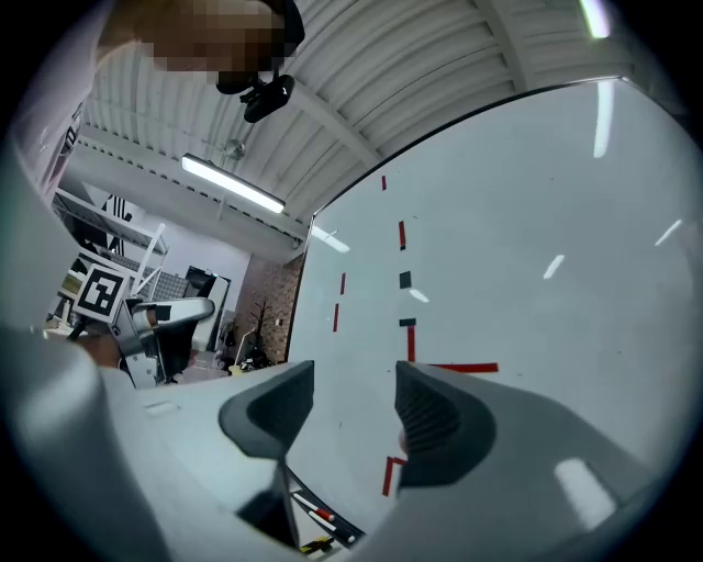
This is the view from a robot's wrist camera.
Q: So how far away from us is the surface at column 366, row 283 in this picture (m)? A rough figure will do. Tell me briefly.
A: Its depth is about 0.3 meters.
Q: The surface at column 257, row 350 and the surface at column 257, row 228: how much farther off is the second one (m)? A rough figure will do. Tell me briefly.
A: Roughly 0.3 meters.
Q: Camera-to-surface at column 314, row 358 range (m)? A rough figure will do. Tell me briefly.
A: About 0.4 meters from the camera.
